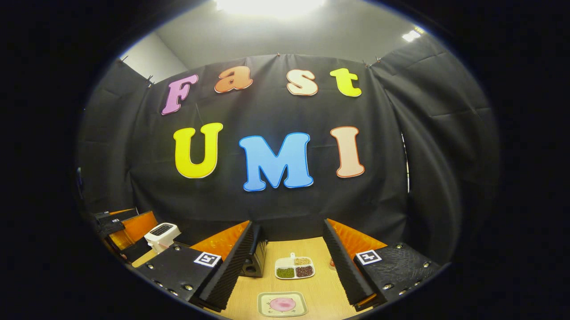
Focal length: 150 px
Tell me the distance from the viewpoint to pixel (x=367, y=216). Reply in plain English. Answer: It's 0.719 m away.
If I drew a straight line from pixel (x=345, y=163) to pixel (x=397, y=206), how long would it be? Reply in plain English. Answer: Somewhere around 0.538 m.
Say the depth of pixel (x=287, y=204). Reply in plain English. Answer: It's 0.704 m away.
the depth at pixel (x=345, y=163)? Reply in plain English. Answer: About 0.727 m from the camera.
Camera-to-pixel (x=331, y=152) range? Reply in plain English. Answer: I'd say 0.733 m.
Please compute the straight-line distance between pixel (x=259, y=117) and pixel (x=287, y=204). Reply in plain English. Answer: Looks like 0.539 m.
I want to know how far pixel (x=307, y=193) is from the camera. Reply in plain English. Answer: Looks like 0.714 m.
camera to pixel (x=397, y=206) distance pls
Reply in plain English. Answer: 0.702 m or so.
